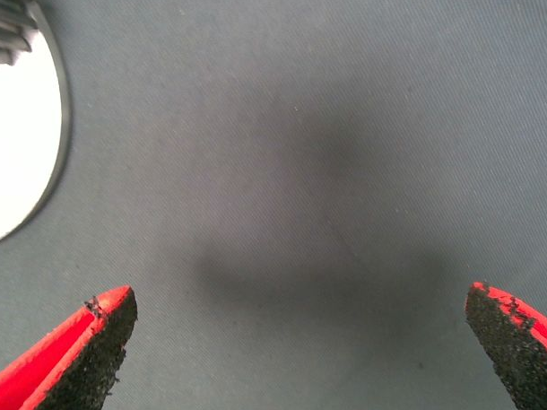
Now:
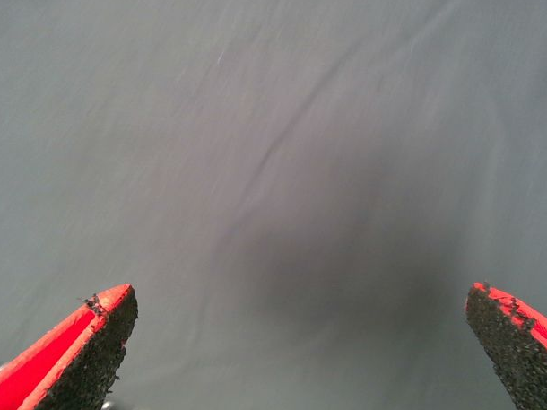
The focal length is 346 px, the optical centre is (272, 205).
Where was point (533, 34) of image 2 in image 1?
out of view
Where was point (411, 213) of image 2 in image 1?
out of view
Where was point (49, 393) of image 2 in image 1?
on the gripper
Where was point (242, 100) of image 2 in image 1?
[265, 388]
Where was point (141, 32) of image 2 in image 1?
[140, 327]
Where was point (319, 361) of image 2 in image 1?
out of view
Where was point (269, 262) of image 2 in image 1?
out of view
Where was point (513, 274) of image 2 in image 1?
out of view
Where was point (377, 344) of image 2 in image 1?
out of view
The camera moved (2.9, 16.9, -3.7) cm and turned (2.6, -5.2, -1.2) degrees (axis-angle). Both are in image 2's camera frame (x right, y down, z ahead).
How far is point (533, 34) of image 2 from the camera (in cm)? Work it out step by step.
Match in image 1: out of view, so can't triangulate
Depth: about 19.5 cm
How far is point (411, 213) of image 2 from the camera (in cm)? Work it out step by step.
Match in image 1: out of view, so can't triangulate
Depth: about 22.5 cm
